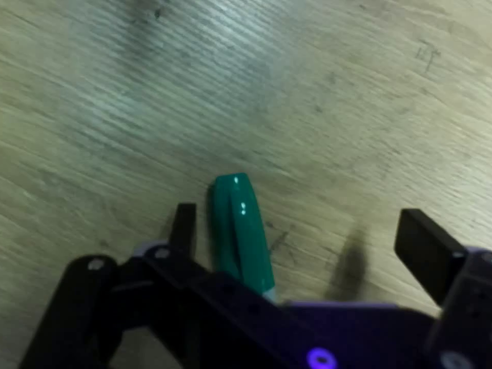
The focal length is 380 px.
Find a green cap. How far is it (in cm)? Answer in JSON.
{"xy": [242, 230], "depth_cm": 16.2}
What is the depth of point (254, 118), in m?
0.183
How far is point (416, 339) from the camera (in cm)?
8.5
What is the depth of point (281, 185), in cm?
18.5
